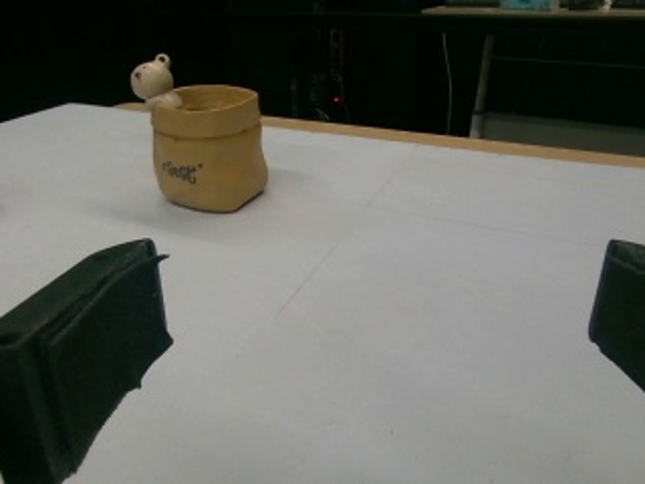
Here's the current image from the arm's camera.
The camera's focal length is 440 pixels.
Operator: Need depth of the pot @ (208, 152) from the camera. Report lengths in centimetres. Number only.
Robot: 30.1
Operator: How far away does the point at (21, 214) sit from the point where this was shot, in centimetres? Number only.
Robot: 33.7
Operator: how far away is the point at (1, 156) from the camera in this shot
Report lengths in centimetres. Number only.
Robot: 45.1
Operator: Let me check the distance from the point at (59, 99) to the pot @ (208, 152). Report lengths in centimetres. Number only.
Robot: 126.3
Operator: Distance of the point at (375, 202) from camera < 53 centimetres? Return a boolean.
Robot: true
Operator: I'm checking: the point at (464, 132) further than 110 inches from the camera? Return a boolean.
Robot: false
